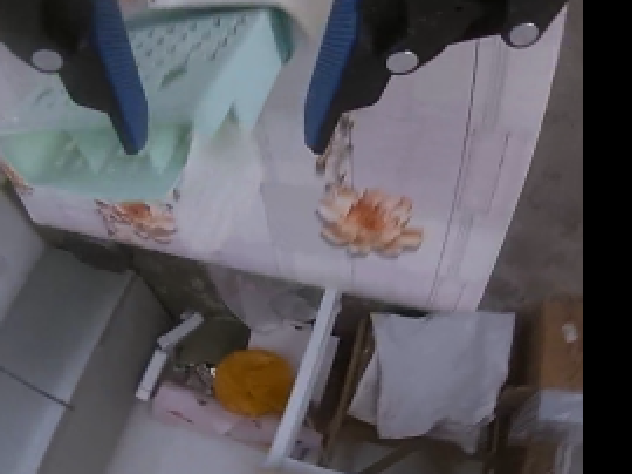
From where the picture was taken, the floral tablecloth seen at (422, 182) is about 14.0 inches away.
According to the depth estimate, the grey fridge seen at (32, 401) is 57.5 inches from the camera.
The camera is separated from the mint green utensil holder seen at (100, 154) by 10.5 inches.
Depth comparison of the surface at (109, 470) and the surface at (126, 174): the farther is the surface at (109, 470).
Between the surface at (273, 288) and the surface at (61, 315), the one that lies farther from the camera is the surface at (61, 315).
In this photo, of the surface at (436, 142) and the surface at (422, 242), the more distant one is the surface at (422, 242).
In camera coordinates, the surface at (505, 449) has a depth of 60.2 inches.
